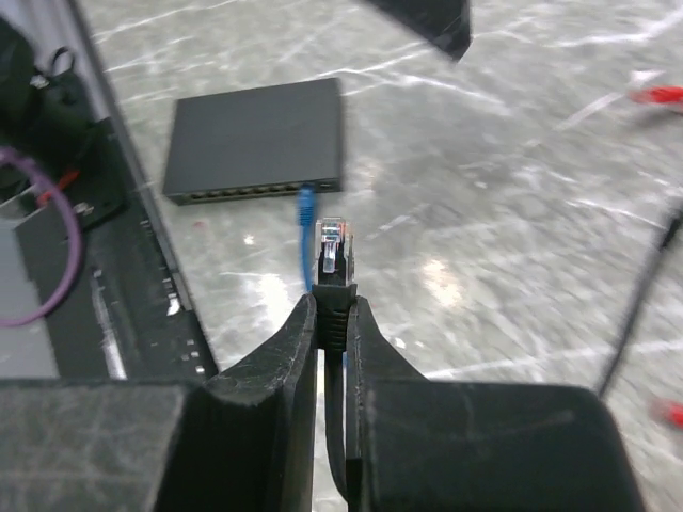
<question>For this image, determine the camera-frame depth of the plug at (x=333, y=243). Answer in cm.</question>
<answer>about 13 cm</answer>
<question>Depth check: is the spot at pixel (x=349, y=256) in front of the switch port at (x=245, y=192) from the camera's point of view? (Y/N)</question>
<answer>Y</answer>
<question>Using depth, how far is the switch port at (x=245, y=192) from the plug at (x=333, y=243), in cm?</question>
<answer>about 26 cm</answer>
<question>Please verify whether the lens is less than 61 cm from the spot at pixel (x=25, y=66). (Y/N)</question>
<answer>Y</answer>
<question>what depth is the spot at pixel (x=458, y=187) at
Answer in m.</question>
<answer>about 0.34 m</answer>
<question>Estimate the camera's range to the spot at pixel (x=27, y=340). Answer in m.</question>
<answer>about 0.37 m</answer>
